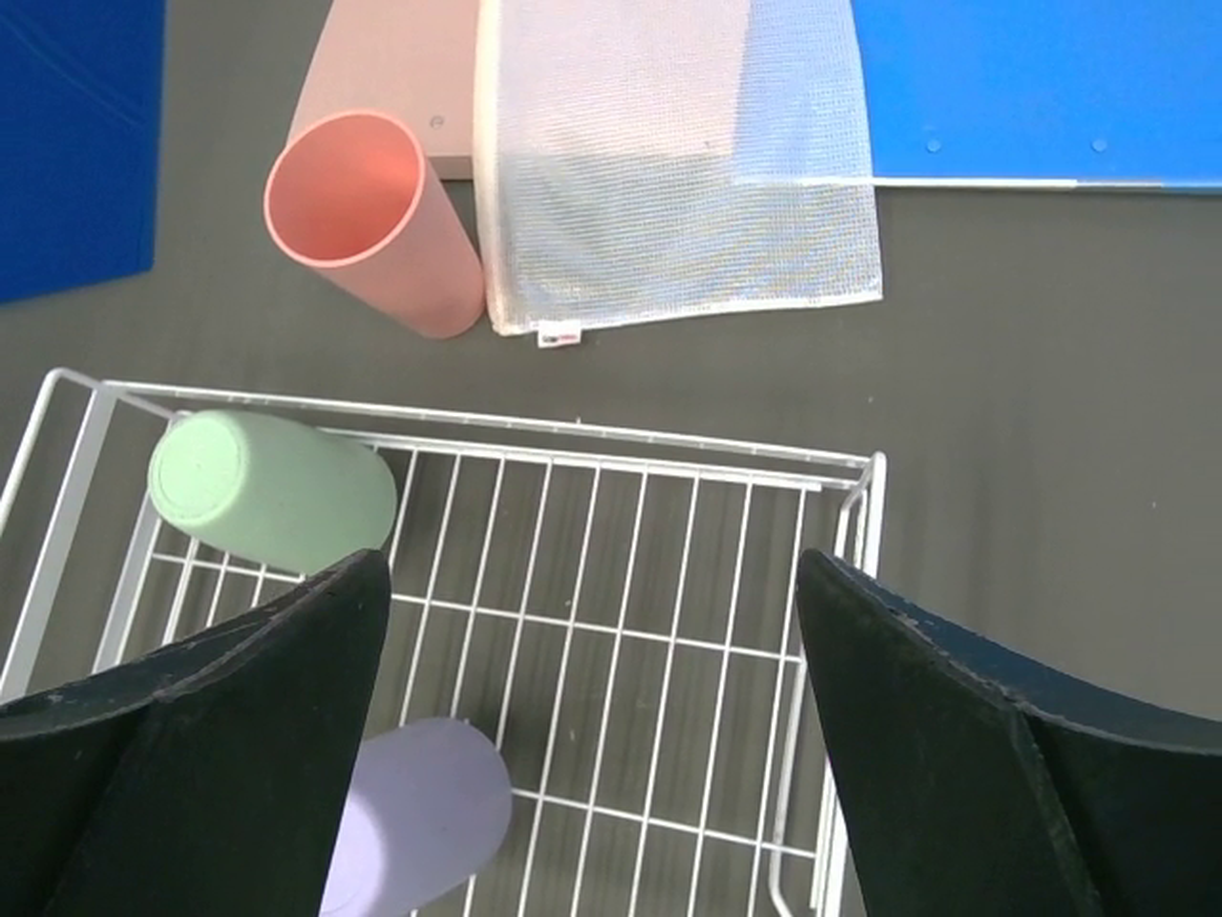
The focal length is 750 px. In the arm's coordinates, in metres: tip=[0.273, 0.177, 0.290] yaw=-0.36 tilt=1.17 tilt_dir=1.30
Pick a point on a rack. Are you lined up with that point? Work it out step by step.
Rack: at (596, 574)
Spot straight below the gripper: (705, 644)
Error right in the image ≈ -0.060 m
Error up in the image ≈ 0.039 m
Image right, in the arm's axes = (cos(yaw), sin(yaw)) = (cos(-0.36), sin(-0.36)) = (0.936, -0.352)
Image up, in the arm's axes = (-sin(yaw), cos(yaw)) = (0.352, 0.936)
Move = error right · image right + error up · image up = -0.060 · (0.936, -0.352) + 0.039 · (0.352, 0.936) = (-0.042, 0.058) m
New position = tip + move = (0.273, 0.177) + (-0.042, 0.058) = (0.231, 0.235) m
Length of the move = √((-0.042)² + 0.058²) = 0.072 m
Lined up (within 0.02 m)? 0.072 ≥ 0.02, so no
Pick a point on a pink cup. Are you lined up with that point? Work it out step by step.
Pink cup: at (358, 209)
Spot straight below the gripper: (705, 644)
Error right in the image ≈ -0.180 m
Error up in the image ≈ 0.236 m
Image right, in the arm's axes = (cos(yaw), sin(yaw)) = (cos(-0.36), sin(-0.36)) = (0.936, -0.352)
Image up, in the arm's axes = (-sin(yaw), cos(yaw)) = (0.352, 0.936)
Move = error right · image right + error up · image up = -0.180 · (0.936, -0.352) + 0.236 · (0.352, 0.936) = (-0.085, 0.284) m
New position = tip + move = (0.273, 0.177) + (-0.085, 0.284) = (0.188, 0.461) m
Length of the move = √((-0.085)² + 0.284²) = 0.296 m
Lined up (within 0.02 m)? 0.296 ≥ 0.02, so no
